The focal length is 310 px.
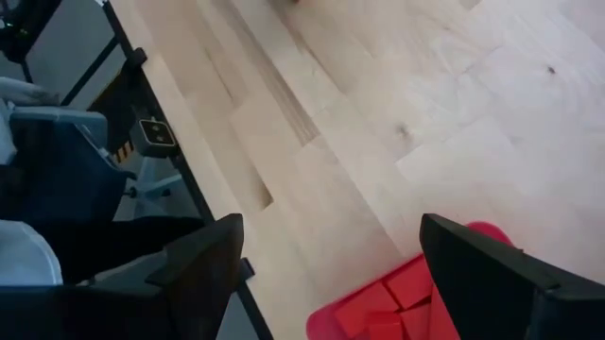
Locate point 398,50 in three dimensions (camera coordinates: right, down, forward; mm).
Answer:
(98, -126, 315)

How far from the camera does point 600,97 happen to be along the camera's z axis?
0.803 ft

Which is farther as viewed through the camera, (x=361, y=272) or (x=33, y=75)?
(x=33, y=75)

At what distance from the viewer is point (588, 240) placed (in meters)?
0.24

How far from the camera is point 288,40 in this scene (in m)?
0.37

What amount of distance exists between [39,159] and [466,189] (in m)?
1.47

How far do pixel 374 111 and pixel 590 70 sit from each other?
0.18m

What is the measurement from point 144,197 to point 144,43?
116.7 cm

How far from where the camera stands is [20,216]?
1209 mm

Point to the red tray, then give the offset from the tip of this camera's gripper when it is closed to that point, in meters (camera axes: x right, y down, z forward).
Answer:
(378, 307), offset (0.054, 0.100, 0.156)

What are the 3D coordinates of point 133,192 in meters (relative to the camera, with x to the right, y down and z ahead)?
(-0.836, 0.099, 1.482)

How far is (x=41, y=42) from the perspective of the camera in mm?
2280

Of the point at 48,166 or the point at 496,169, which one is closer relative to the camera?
the point at 496,169

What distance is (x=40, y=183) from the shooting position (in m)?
1.16

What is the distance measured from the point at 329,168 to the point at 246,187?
11.5 cm

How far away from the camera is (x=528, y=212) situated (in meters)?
0.26

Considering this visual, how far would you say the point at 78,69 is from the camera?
6.762ft

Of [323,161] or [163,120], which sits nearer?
[323,161]
